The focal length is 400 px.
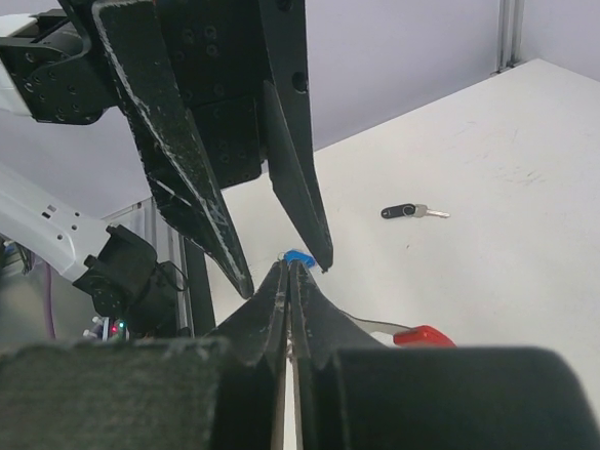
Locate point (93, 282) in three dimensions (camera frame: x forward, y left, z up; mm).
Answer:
(441, 230, -64)

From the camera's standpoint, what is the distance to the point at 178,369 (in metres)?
0.03

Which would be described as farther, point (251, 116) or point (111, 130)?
point (111, 130)

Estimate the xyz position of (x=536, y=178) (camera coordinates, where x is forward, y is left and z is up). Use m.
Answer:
(0.546, -0.322, 0.063)

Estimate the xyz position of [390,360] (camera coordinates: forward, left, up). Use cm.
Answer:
(3.3, -0.7, -1.1)

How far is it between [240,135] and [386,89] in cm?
67.4

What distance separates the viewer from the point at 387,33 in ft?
2.39

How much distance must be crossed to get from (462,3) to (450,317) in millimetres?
601

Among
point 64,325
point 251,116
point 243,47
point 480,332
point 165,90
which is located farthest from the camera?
point 64,325

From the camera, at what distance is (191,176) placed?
155mm

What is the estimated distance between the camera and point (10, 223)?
0.40 meters

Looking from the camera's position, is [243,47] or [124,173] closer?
[243,47]

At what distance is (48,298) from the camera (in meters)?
0.65

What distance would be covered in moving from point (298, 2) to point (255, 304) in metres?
0.13

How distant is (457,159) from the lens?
61.9cm

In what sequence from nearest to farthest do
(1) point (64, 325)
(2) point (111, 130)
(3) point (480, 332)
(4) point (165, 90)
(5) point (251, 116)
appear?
(4) point (165, 90) < (5) point (251, 116) < (3) point (480, 332) < (1) point (64, 325) < (2) point (111, 130)

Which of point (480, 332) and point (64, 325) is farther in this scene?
point (64, 325)

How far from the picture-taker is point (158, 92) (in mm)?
149

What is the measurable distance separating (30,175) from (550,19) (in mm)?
958

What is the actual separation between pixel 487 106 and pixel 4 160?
0.84 metres

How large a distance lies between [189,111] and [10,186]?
1.137 feet

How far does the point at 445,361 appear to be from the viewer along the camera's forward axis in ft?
0.11

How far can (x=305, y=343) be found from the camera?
0.07 meters
